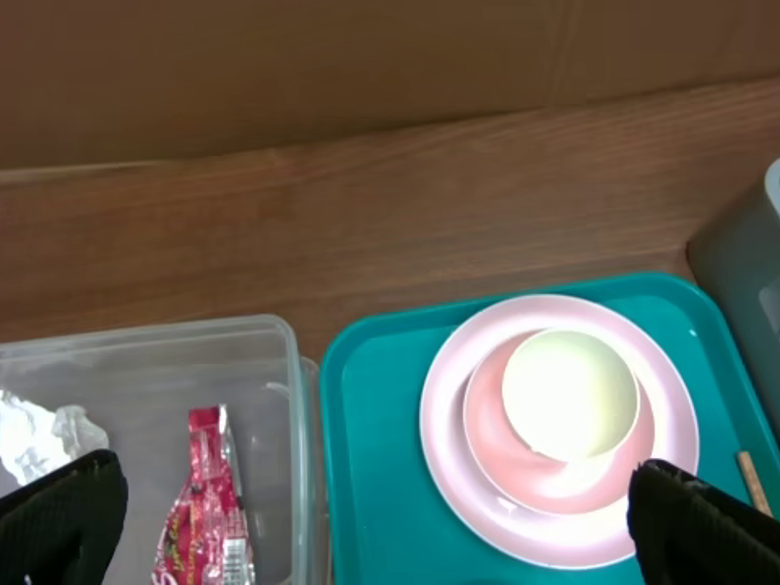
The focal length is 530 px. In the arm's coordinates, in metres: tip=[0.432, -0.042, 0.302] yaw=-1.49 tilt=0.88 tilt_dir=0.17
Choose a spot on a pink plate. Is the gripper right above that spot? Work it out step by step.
Pink plate: at (571, 541)
Spot straight below the gripper: (425, 515)
Error right in the picture ≈ 0.093 m
Error up in the picture ≈ -0.017 m
Picture right, in the arm's axes = (cos(yaw), sin(yaw)) = (cos(-1.49), sin(-1.49)) = (0.081, -0.997)
Picture up, in the arm's axes = (-sin(yaw), cos(yaw)) = (0.997, 0.081)
Move = error right × picture right + error up × picture up = 0.093 × (0.081, -0.997) + (-0.017) × (0.997, 0.081) = (-0.009, -0.094) m
Target = tip + move = (0.432, -0.042) + (-0.009, -0.094) = (0.423, -0.136) m
Length of the move = √((-0.009)² + (-0.094)²) = 0.094 m
Lined up (within 0.02 m)? 0.094 ≥ 0.02, so no
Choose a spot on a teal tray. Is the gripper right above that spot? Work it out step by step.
Teal tray: at (402, 538)
Spot straight below the gripper: (425, 515)
Error right in the picture ≈ -0.017 m
Error up in the picture ≈ -0.016 m
Picture right, in the arm's axes = (cos(yaw), sin(yaw)) = (cos(-1.49), sin(-1.49)) = (0.081, -0.997)
Picture up, in the arm's axes = (-sin(yaw), cos(yaw)) = (0.997, 0.081)
Move = error right × picture right + error up × picture up = -0.017 × (0.081, -0.997) + (-0.016) × (0.997, 0.081) = (-0.017, 0.016) m
Target = tip + move = (0.432, -0.042) + (-0.017, 0.016) = (0.415, -0.026) m
Length of the move = √((-0.017)² + 0.016²) = 0.023 m
Lined up (within 0.02 m)? 0.023 ≥ 0.02, so no
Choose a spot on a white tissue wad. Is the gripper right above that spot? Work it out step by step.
White tissue wad: at (41, 439)
Spot straight below the gripper: (425, 515)
Error right in the picture ≈ -0.271 m
Error up in the picture ≈ 0.047 m
Picture right, in the arm's axes = (cos(yaw), sin(yaw)) = (cos(-1.49), sin(-1.49)) = (0.081, -0.997)
Picture up, in the arm's axes = (-sin(yaw), cos(yaw)) = (0.997, 0.081)
Move = error right × picture right + error up × picture up = -0.271 × (0.081, -0.997) + 0.047 × (0.997, 0.081) = (0.025, 0.274) m
Target = tip + move = (0.432, -0.042) + (0.025, 0.274) = (0.457, 0.232) m
Length of the move = √(0.025² + 0.274²) = 0.275 m
Lined up (within 0.02 m)? 0.275 ≥ 0.02, so no
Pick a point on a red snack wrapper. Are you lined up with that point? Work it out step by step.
Red snack wrapper: at (203, 554)
Spot straight below the gripper: (425, 515)
Error right in the picture ≈ -0.152 m
Error up in the picture ≈ -0.027 m
Picture right, in the arm's axes = (cos(yaw), sin(yaw)) = (cos(-1.49), sin(-1.49)) = (0.081, -0.997)
Picture up, in the arm's axes = (-sin(yaw), cos(yaw)) = (0.997, 0.081)
Move = error right × picture right + error up × picture up = -0.152 × (0.081, -0.997) + (-0.027) × (0.997, 0.081) = (-0.039, 0.149) m
Target = tip + move = (0.432, -0.042) + (-0.039, 0.149) = (0.393, 0.107) m
Length of the move = √((-0.039)² + 0.149²) = 0.154 m
Lined up (within 0.02 m)? 0.154 ≥ 0.02, so no
